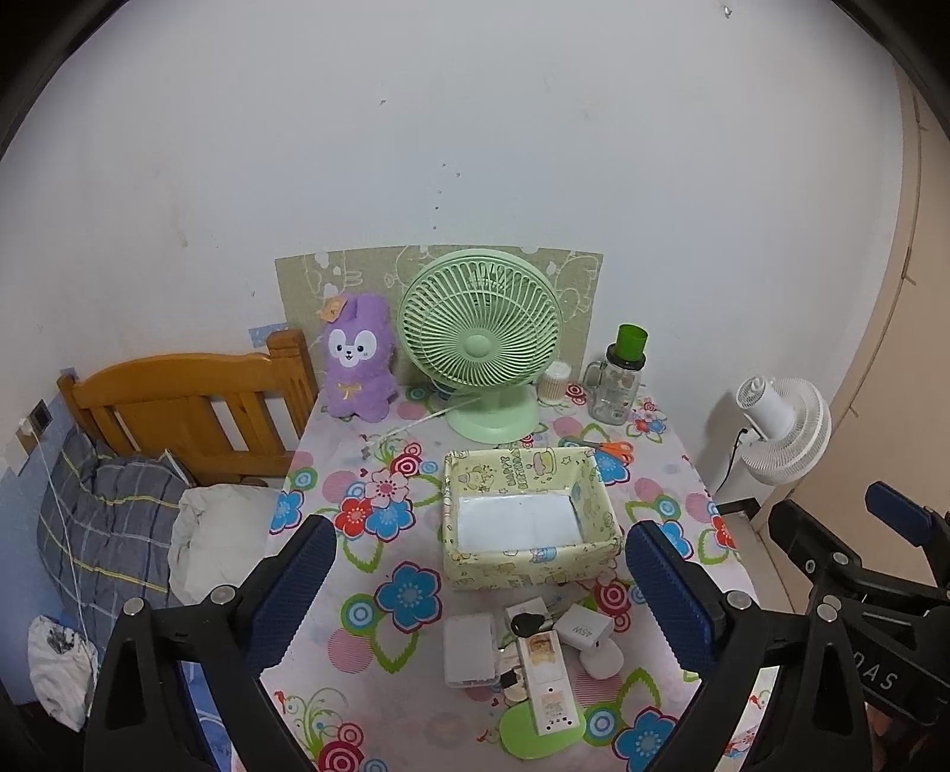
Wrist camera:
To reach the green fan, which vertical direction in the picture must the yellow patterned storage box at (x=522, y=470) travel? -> Up.
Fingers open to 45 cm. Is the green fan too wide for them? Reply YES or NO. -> NO.
